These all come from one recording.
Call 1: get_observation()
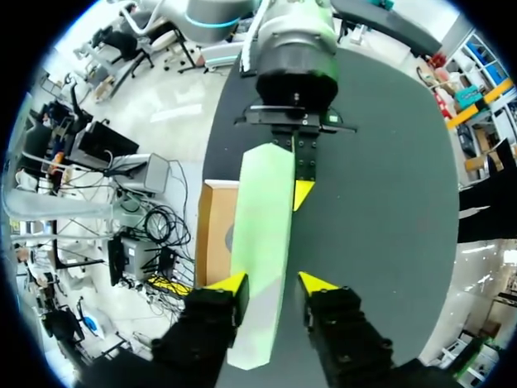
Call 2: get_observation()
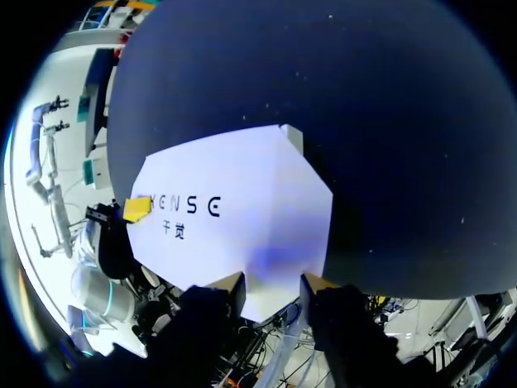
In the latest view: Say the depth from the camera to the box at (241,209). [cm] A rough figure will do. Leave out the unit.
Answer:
12
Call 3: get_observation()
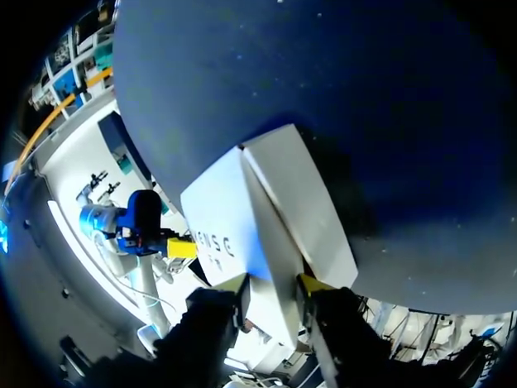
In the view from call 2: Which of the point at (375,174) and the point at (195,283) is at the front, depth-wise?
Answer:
point at (375,174)
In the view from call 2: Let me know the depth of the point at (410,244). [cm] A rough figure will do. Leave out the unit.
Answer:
11
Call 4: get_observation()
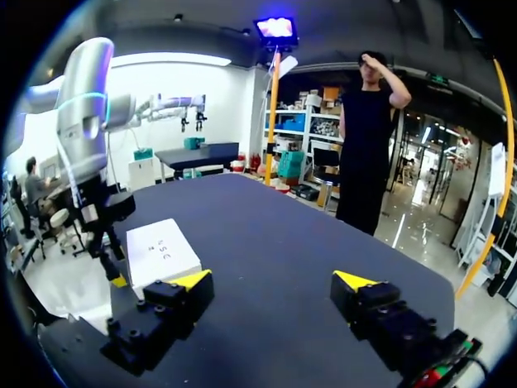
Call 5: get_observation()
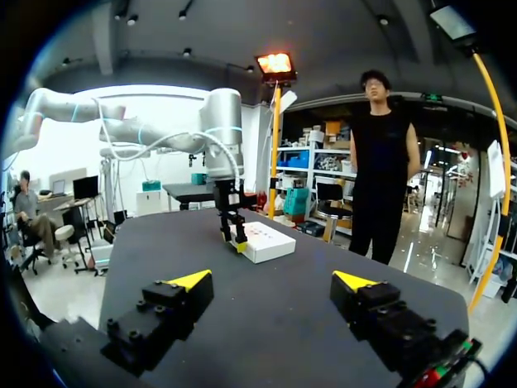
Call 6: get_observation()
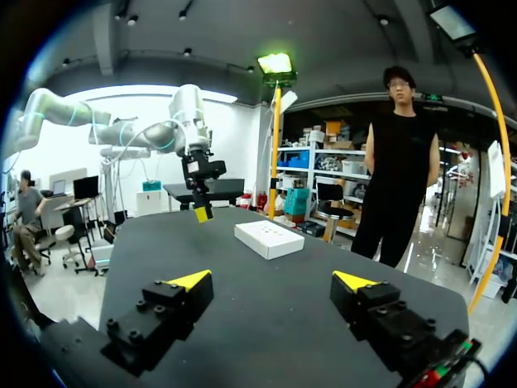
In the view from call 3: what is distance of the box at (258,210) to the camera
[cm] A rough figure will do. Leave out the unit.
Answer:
8
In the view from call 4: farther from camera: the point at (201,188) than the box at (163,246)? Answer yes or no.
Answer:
Yes
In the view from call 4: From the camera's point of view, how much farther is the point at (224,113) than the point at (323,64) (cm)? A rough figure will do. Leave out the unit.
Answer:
89
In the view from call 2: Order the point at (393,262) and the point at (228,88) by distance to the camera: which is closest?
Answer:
point at (393,262)
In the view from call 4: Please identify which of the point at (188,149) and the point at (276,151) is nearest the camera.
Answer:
point at (188,149)
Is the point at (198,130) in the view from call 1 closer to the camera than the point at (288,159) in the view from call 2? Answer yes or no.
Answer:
No
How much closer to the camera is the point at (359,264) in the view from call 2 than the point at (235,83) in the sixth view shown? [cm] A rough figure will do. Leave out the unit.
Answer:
301
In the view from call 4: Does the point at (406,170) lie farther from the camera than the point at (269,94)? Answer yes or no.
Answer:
Yes
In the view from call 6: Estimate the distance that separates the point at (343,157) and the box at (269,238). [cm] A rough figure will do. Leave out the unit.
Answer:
274
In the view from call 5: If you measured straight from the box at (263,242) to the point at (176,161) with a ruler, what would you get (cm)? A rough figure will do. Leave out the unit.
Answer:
311
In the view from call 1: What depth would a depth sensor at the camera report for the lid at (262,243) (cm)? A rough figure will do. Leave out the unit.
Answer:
13
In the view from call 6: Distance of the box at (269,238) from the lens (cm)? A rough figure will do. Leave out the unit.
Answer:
50
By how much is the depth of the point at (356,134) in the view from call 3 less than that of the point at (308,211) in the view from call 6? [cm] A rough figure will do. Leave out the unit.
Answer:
299
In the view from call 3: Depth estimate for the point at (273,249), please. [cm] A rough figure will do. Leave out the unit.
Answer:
9
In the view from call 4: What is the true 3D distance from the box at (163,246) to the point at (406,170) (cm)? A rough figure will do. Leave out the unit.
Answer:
622
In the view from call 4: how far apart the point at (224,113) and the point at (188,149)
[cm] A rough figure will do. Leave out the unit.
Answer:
160
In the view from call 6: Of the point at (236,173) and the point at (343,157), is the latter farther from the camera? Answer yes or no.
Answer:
No
